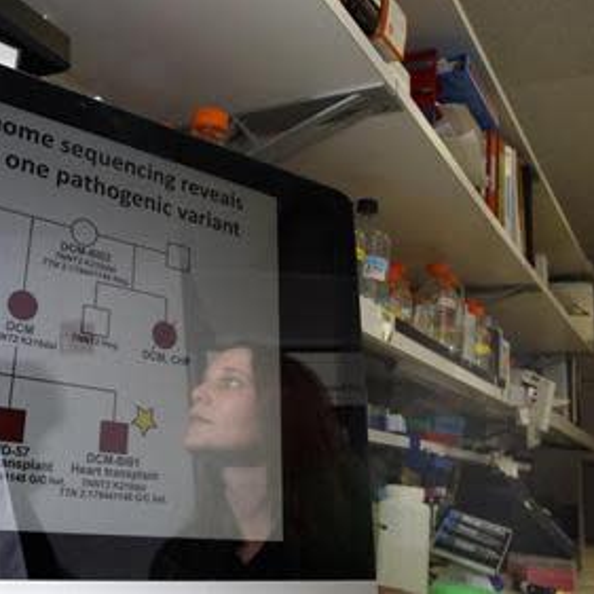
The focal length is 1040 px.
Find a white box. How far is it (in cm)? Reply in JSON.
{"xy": [580, 307], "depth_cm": 318.6}
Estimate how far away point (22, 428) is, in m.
1.058
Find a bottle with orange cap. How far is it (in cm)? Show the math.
Position in the image: (440, 307)
Endpoints: (436, 263), (449, 349)
Apparent size = √((449 − 436)² + (349 − 263)²) = 87 px
True size ≈ 18.2 cm
Depth = focal length × true size / apparent size = 1040 × 18.2 / 87 = 217.6 cm
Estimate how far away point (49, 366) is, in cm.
108.0
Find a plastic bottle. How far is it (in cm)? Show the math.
Position in the image: (370, 252)
Endpoints: (364, 199), (379, 303)
Apparent size = √((379 − 364)² + (303 − 199)²) = 105 px
True size ≈ 18.0 cm
Depth = focal length × true size / apparent size = 1040 × 18.0 / 105 = 178.3 cm
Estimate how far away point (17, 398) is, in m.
1.060
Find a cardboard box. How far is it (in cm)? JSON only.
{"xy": [370, 7], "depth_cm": 148.6}
